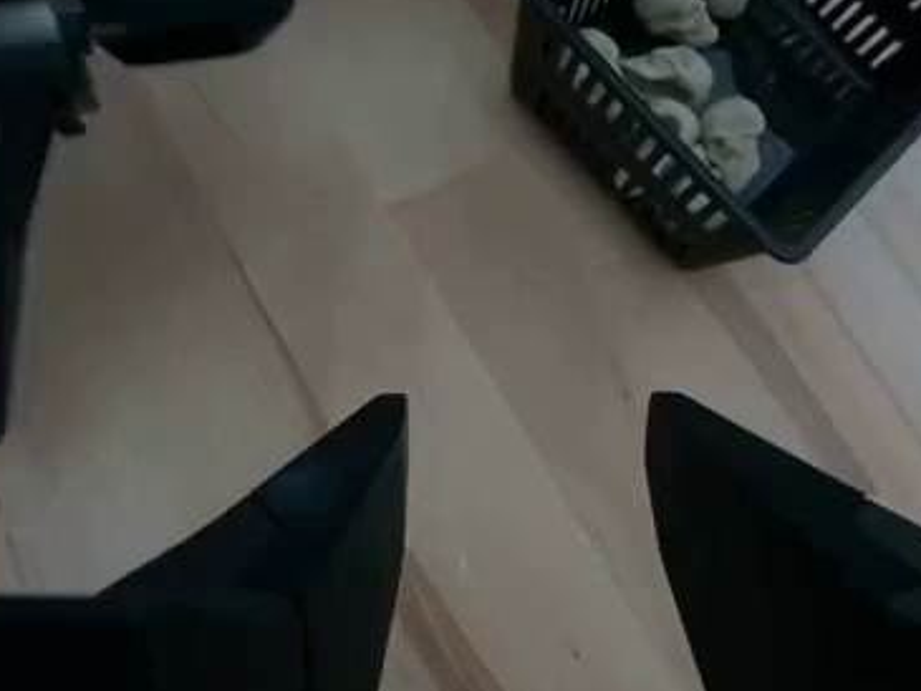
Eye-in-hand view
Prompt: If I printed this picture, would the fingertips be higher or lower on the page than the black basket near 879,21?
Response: lower

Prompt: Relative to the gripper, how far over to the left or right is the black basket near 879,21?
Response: 0.144 m to the right

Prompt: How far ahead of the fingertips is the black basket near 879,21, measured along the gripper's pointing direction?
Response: 0.219 m

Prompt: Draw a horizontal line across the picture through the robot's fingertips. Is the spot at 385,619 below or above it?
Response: below

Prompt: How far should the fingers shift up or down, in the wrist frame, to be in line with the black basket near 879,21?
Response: 0.038 m up

